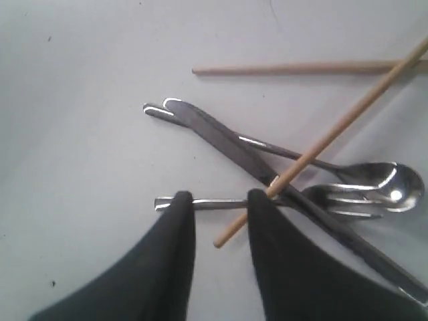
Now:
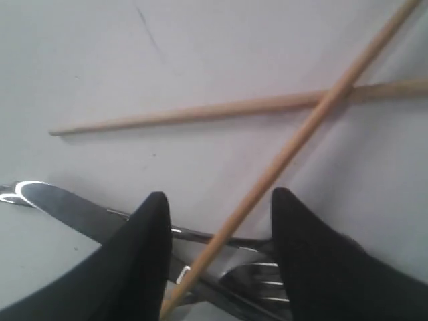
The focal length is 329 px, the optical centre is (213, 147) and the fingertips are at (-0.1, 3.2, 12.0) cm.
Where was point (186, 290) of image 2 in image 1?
[275, 192]
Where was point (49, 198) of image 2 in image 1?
[185, 112]
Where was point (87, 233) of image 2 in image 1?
[210, 142]
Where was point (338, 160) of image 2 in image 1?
[401, 115]
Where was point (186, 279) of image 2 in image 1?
[276, 184]
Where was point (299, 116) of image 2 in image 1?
[377, 80]
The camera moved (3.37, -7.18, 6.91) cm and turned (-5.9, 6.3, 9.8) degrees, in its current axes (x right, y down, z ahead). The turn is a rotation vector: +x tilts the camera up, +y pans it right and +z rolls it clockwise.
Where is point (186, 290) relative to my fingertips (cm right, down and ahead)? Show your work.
Match in image 1: (275, 192)
Lens distortion: small
Corrected for the turn = (275, 192) rotated by (5.9, -6.3, -9.8) degrees = (242, 150)
Disparity in y = 150 - 290 = -140 px
Pixels from centre = 150 - 147 = 3 px
Depth = (focal length * move down - pixels from centre * move ahead) / disparity = (329 * (-7.18) - 3 * 6.91) / (-140) = (-2362.22 - 20.73) / (-140) = -2382.95 / (-140) = 17.0 cm
Right of the camera = (x - centre x) * depth / focal length = (186 - 213) * 17.0 / 329 = -1.4 cm
Down from the camera = (y - centre y) * depth / focal length = (290 - 147) * 17.0 / 329 = 7.4 cm
Offset = (right, down, depth) - fingertips = (-1.4, 7.4, 17.0) - (-0.1, 3.2, 12.0) = (-1.3, 4.2, 5.0) cm
Would closing now pinch that exact spot? no
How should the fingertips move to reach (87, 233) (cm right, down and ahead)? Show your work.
Match in image 1: (210, 142)
Lens distortion: small
Corrected for the turn = (210, 142) rotated by (5.9, -6.3, -9.8) degrees = (170, 112)
Disparity in y = 112 - 233 = -121 px
Pixels from centre = 112 - 147 = -35 px
Depth = (focal length * move down - pixels from centre * move ahead) / disparity = (329 * (-7.18) - (-35) * 6.91) / (-121) = (-2362.22 - (-241.85)) / (-121) = -2120.37 / (-121) = 17.5 cm
Right of the camera = (x - centre x) * depth / focal length = (87 - 213) * 17.5 / 329 = -6.7 cm
Down from the camera = (y - centre y) * depth / focal length = (233 - 147) * 17.5 / 329 = 4.6 cm
Offset = (right, down, depth) - fingertips = (-6.7, 4.6, 17.5) - (-0.1, 3.2, 12.0) = (-6.6, 1.4, 5.5) cm
Would closing now pinch that exact spot? no
